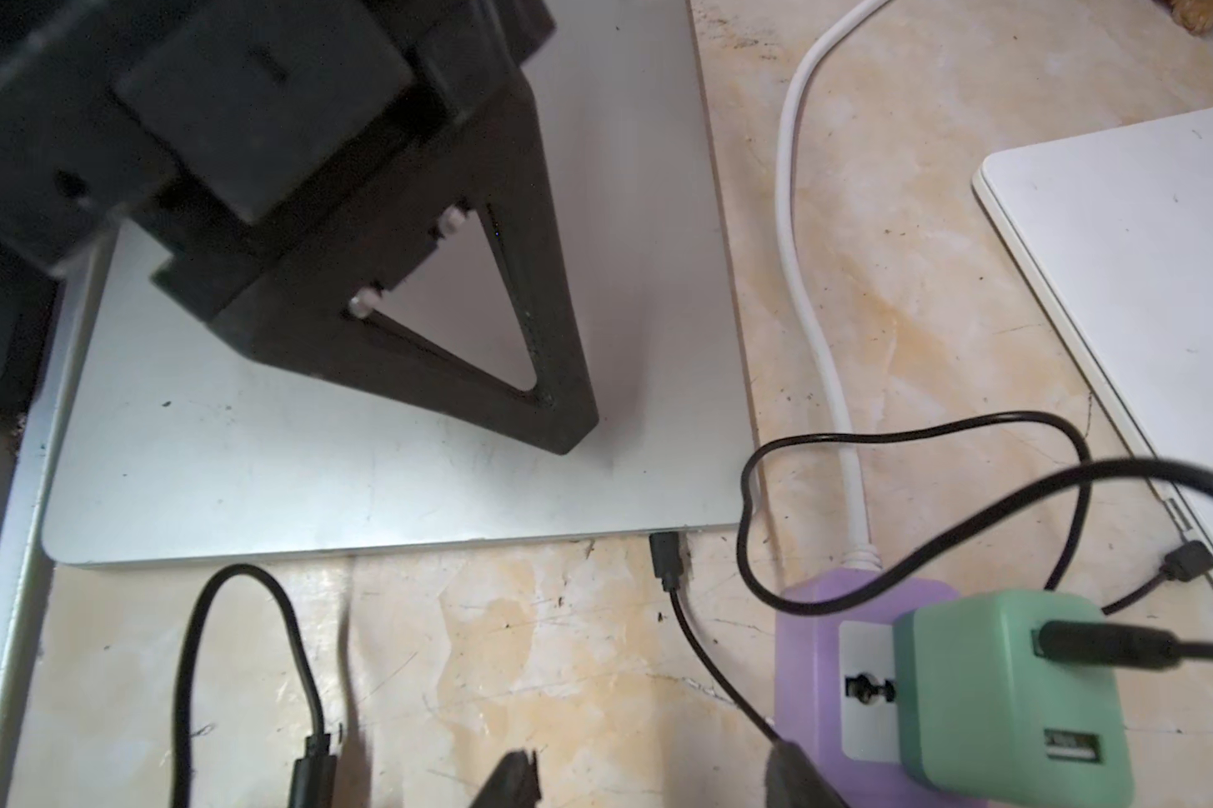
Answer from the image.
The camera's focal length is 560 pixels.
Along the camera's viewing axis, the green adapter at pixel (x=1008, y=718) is 0.113 m out.
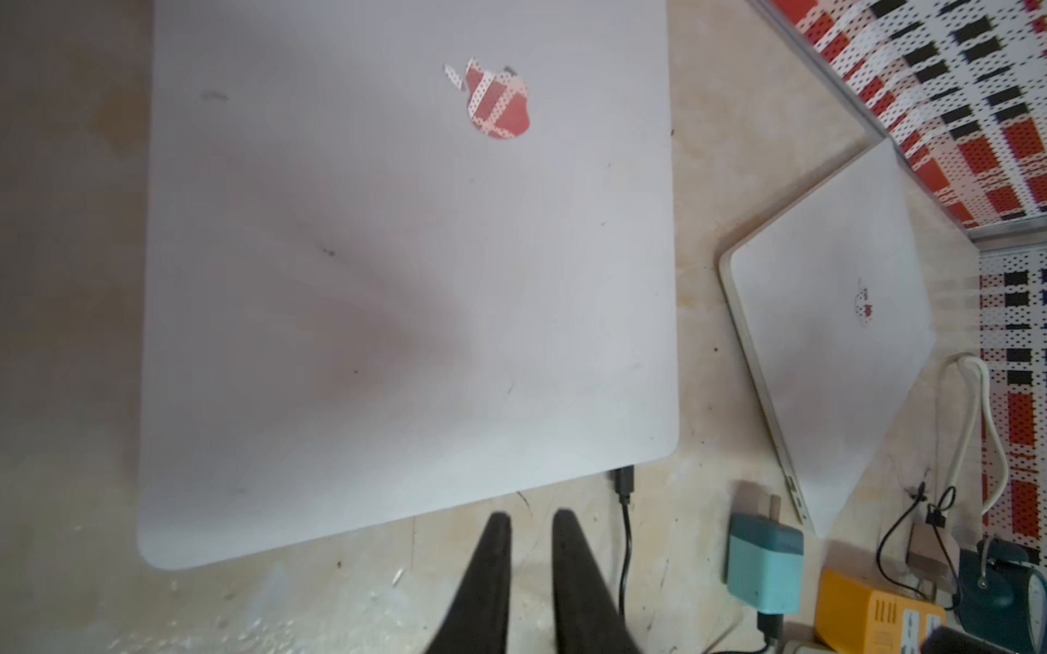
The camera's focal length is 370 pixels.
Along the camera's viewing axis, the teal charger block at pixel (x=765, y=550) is 0.214 m out.
